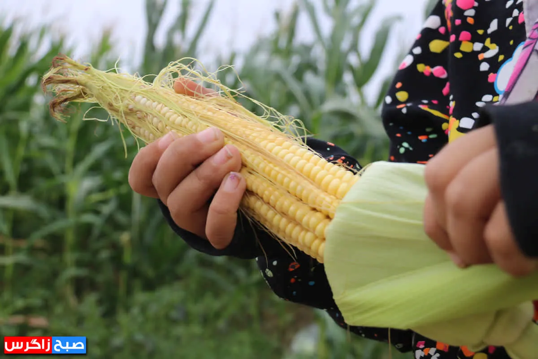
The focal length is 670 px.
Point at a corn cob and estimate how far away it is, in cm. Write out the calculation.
Location: (260, 142)
Opposite edges: (59, 56), (337, 207)
Size in the image = √((337 - 59)² + (207 - 56)²) = 316 px
Physical size ≈ 16.0 cm
Depth = focal length × physical size / size in the image = 670 × 16.0 / 316 = 33.9 cm
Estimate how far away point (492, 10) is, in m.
0.323
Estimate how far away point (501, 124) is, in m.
0.216
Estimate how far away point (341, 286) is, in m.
0.268
